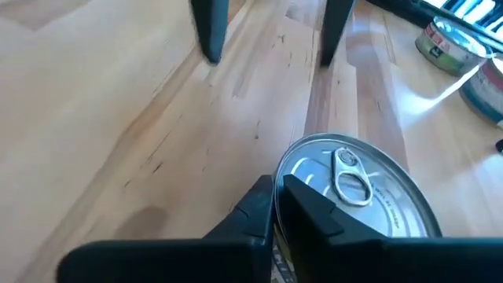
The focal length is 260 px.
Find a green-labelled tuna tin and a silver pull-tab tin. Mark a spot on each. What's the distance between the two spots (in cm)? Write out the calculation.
Green-labelled tuna tin: pixel (449, 47), depth ≈ 29.1 cm
Silver pull-tab tin: pixel (346, 162), depth ≈ 12.6 cm
Gap across the image ≈ 21.4 cm
Depth gap = 29.1 - 12.6 = 16.5 cm
Total distance = sqrt(gap across the image^2 + depth gap^2) = sqrt(21.4^2 + 16.5^2) = 27.0 cm
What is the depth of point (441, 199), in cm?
16.7
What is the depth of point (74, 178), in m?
0.103
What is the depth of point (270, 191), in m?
0.087
